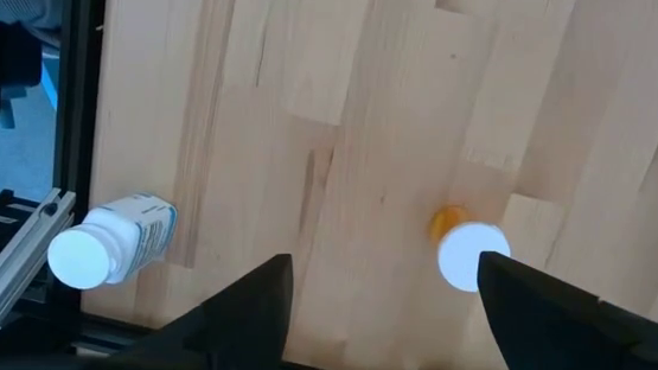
- Would the white bottle near (98, 252) make it through a 10 cm-wide passage? Answer yes or no.
- Yes
- How long is the white bottle near (98, 252) in actual size?
- Approx. 8.8 cm
- What is the distance between the white cap near (473, 237) and the white bottle near (98, 252), measured point to point?
- Approx. 23.2 cm
